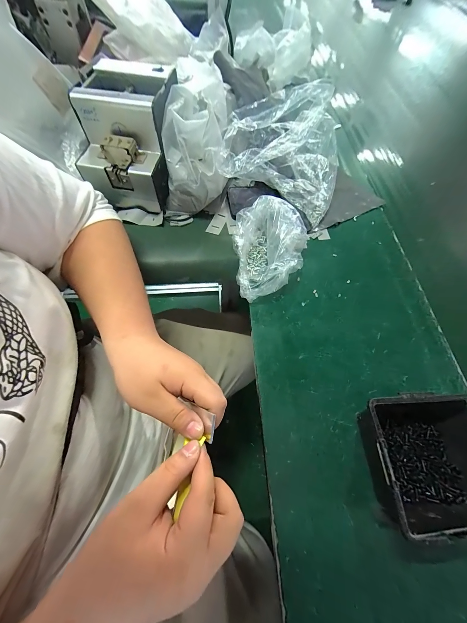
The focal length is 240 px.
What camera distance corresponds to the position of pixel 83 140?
38.3 cm

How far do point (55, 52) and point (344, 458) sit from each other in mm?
811

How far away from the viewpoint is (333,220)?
451 millimetres

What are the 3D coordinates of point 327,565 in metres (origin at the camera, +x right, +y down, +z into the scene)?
(0.098, 0.263, 0.255)

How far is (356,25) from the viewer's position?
39.25 inches

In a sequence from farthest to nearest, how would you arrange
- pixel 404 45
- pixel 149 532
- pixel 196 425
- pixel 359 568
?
pixel 404 45
pixel 359 568
pixel 196 425
pixel 149 532

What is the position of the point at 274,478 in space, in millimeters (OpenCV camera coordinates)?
(46, 190, 277)

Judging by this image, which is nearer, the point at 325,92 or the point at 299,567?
the point at 299,567

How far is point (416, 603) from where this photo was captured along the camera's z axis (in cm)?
24.3

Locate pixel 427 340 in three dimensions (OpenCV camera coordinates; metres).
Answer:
(0.288, 0.042, 0.360)

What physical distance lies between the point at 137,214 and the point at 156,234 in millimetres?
55

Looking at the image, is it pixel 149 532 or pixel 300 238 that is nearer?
pixel 149 532

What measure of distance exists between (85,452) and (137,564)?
12.6cm

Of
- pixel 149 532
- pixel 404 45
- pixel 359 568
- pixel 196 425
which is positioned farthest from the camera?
pixel 404 45

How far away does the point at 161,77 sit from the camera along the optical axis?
0.367 metres

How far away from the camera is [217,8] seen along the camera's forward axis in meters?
0.523

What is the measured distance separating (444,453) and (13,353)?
45.2cm

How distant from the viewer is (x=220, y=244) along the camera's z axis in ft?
1.360

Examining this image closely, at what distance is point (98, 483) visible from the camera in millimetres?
249

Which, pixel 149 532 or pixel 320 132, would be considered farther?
pixel 320 132

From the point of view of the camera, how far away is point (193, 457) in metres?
0.196

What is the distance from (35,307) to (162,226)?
261 millimetres

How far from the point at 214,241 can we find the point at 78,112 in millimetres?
279
